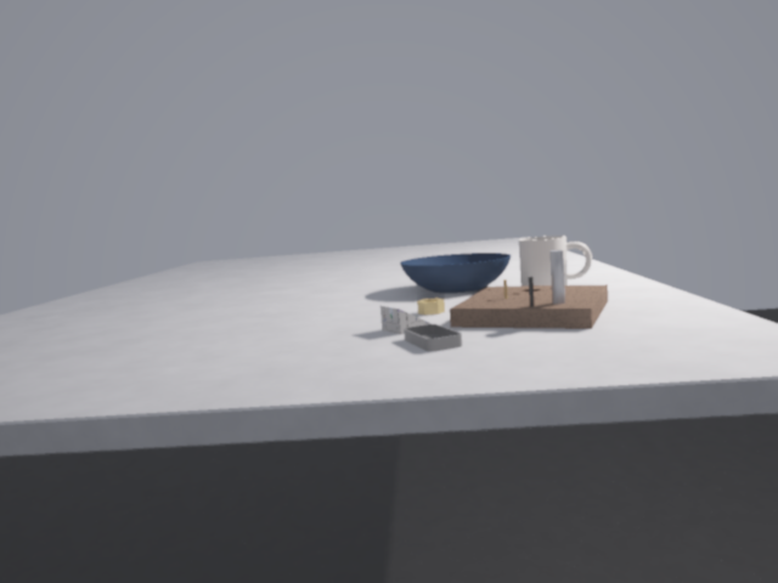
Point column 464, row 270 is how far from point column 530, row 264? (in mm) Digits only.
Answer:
98
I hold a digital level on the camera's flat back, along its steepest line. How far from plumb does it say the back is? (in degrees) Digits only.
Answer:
8
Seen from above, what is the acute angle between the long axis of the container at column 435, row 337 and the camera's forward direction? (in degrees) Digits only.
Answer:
20
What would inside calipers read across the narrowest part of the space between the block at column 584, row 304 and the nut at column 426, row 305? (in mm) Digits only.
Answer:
41
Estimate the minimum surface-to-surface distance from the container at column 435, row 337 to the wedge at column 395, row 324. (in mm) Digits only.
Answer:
25
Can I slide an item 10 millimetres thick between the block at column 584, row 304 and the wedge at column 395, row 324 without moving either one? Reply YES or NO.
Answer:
YES
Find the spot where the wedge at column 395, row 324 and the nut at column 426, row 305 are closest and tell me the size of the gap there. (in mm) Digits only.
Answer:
48
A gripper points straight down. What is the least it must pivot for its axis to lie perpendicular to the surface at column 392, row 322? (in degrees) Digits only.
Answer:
90
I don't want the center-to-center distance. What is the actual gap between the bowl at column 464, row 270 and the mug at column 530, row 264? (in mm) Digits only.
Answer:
22
